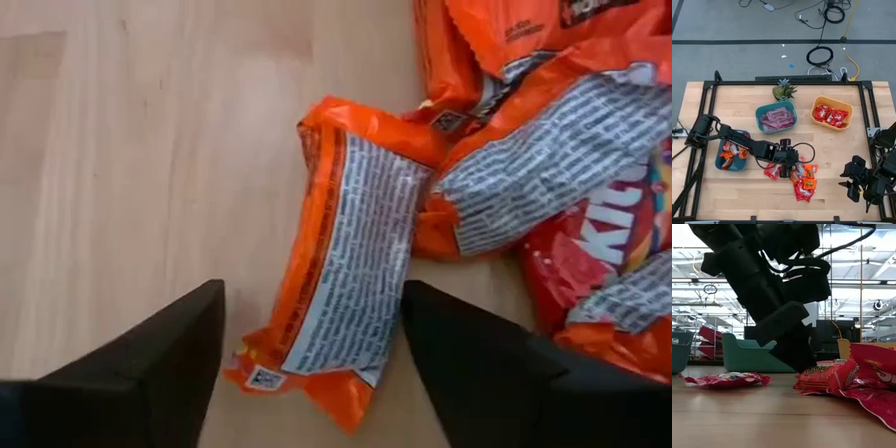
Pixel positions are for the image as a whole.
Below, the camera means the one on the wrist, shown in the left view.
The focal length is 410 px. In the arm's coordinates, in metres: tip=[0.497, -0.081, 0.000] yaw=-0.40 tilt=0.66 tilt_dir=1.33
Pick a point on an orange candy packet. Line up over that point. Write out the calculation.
Orange candy packet: at (349, 253)
Where the gripper would land: (322, 297)
Error right in the image ≈ 0.008 m
Error up in the image ≈ 0.008 m
Image right, in the arm's axes = (cos(yaw), sin(yaw)) = (cos(-0.40), sin(-0.40)) = (0.921, -0.389)
Image up, in the arm's axes = (-sin(yaw), cos(yaw)) = (0.389, 0.921)
Move = error right × image right + error up × image up = 0.008 × (0.921, -0.389) + 0.008 × (0.389, 0.921) = (0.010, 0.004) m
New position = tip + move = (0.497, -0.081) + (0.010, 0.004) = (0.507, -0.077) m
Length of the move = √(0.010² + 0.004²) = 0.011 m
Already lined up (within 0.02 m)? 0.011 < 0.02, so yes
